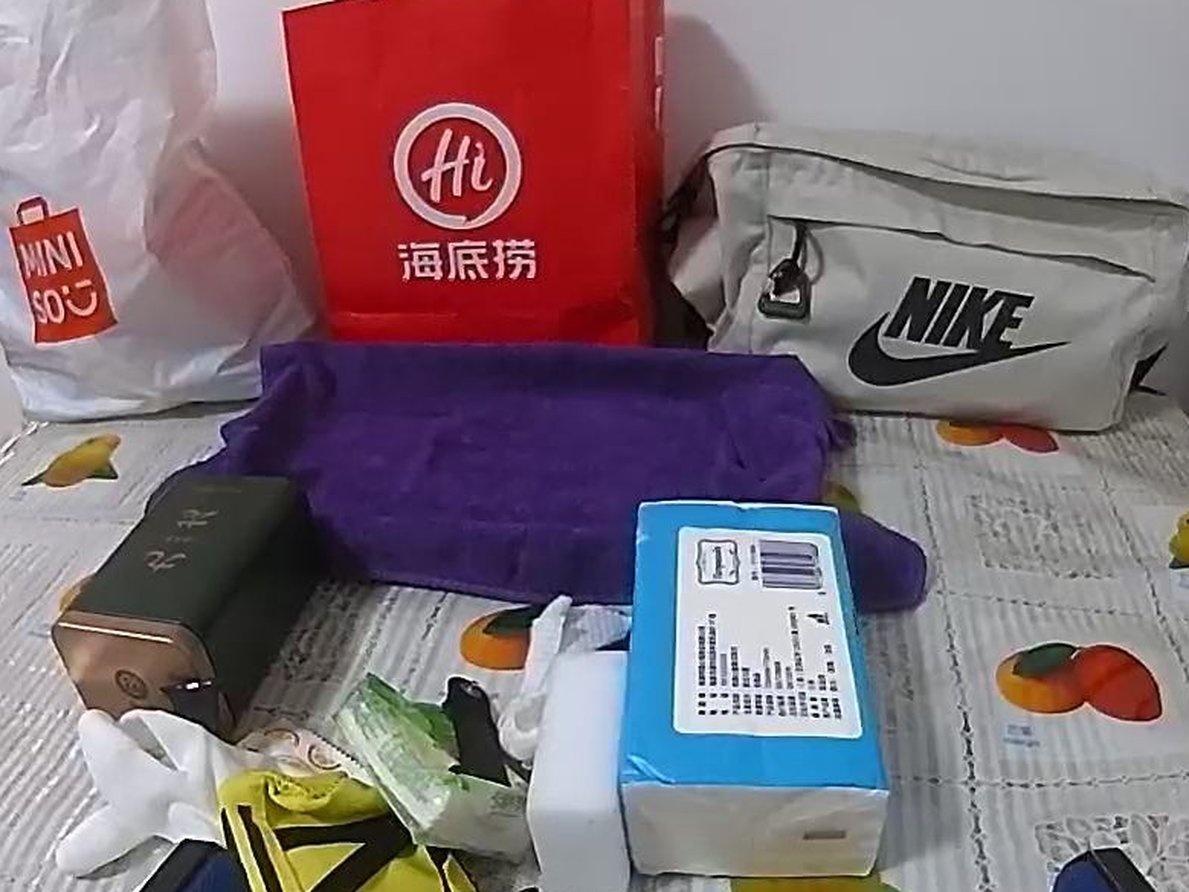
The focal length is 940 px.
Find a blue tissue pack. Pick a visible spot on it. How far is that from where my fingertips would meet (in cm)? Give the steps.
Where the fingertips would meet: pixel (659, 839), depth ~ 12.9 cm
Blue tissue pack: pixel (754, 772), depth ~ 29.9 cm
Ahead = object depth - fingertip depth = 29.9 - 12.9 = 17.0 cm
Right of the fingertips ~ 3.2 cm
Down from the fingertips ~ 2.5 cm
Straight-line distance = sqrt(ahead**2 + right**2 + down**2) = sqrt(17.0**2 + 3.2**2 + 2.5**2) = 17.5 cm
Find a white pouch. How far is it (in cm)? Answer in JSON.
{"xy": [136, 283], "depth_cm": 52.4}
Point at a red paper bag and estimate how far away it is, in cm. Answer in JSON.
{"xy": [475, 124], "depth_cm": 53.0}
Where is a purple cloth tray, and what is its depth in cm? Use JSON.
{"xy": [492, 469], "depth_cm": 54.4}
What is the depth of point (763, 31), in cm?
59.2
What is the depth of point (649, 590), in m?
0.369
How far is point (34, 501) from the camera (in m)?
0.533
